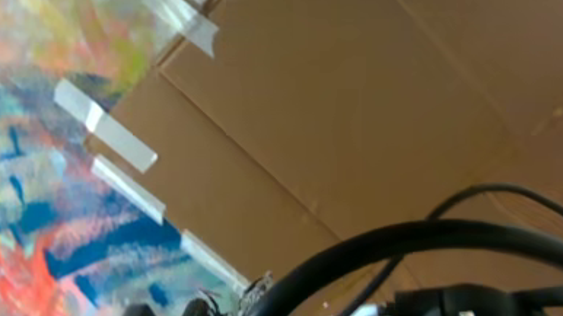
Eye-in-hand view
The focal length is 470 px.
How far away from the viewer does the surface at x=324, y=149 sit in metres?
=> ~0.922 m
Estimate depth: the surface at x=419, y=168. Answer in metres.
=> ~0.953 m
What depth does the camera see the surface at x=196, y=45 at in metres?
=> ~0.841 m
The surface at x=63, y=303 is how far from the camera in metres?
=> ~0.983 m
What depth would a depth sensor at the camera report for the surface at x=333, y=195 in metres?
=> ~0.954 m
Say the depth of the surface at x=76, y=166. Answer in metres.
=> ~0.895 m
